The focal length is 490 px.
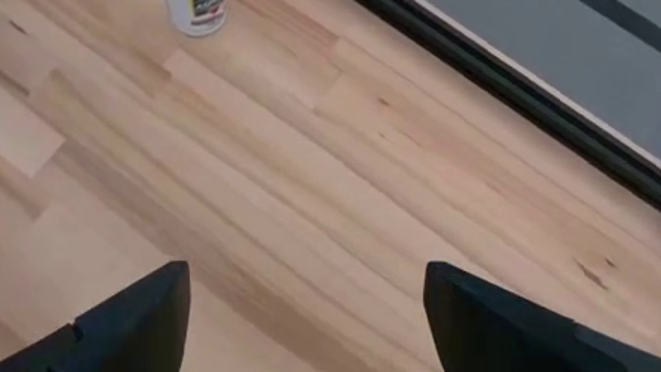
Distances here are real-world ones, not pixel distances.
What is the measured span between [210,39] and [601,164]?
14.03 inches

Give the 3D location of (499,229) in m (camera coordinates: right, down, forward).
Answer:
(0.136, 0.036, 0.420)

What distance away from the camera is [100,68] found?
1.284 ft

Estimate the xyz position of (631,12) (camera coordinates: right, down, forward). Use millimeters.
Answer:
(942, -547, 1675)

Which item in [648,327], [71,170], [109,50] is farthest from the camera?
[648,327]

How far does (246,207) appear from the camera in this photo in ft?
1.262

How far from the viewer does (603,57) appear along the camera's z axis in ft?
5.288

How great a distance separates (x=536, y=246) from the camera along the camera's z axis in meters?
0.423

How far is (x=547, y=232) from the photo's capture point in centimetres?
42.8

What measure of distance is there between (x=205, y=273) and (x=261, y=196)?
0.075 m

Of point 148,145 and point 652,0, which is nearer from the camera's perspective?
point 148,145

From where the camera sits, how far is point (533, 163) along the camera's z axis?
1.445 ft

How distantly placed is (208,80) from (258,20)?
0.237ft

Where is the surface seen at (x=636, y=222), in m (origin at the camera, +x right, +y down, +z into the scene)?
(0.257, 0.031, 0.446)

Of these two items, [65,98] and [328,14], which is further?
[328,14]

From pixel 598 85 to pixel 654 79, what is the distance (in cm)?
18.8

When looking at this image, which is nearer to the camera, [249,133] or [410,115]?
[249,133]

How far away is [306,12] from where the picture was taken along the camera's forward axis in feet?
1.435

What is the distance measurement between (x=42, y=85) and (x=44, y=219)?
0.114 metres

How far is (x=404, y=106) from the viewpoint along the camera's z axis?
0.431 m

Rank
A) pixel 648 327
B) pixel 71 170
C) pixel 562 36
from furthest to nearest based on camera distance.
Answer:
pixel 562 36
pixel 648 327
pixel 71 170

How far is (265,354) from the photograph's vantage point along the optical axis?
1.179 feet

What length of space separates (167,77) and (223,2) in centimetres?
7.8
